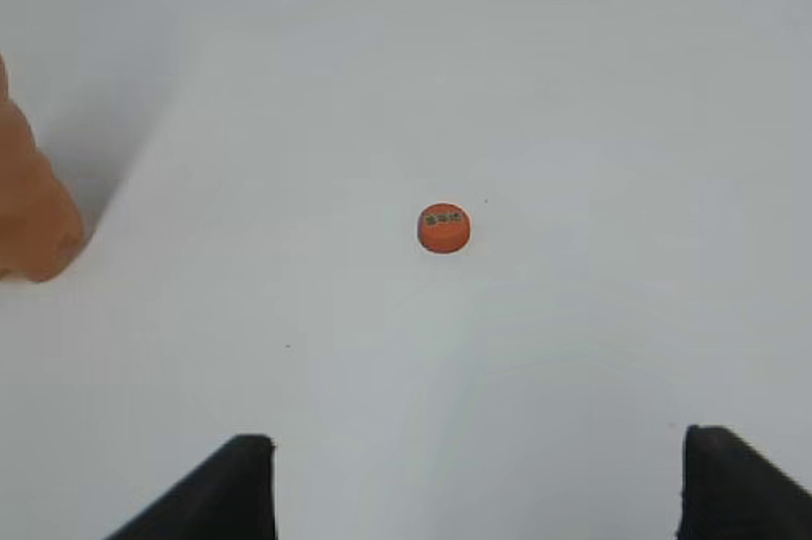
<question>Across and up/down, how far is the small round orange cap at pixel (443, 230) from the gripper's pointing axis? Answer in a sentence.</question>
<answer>Move 1.6 cm left and 5.6 cm down.</answer>
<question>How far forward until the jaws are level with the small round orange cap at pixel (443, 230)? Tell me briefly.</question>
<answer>31.6 cm from the fingertips.</answer>
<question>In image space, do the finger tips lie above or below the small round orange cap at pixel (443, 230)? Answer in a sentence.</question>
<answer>The finger tips appear below the small round orange cap at pixel (443, 230) in the photo.</answer>
